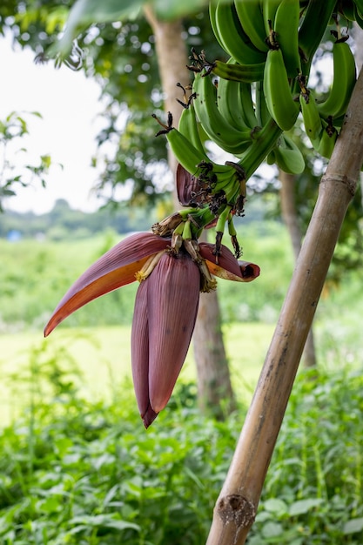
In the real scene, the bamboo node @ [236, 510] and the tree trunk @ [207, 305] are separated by 11.1 ft, point to point.
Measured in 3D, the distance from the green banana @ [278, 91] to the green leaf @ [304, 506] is 4.8 ft.
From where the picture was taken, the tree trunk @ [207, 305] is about 15.0 ft away.
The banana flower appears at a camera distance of 4.0 ft.
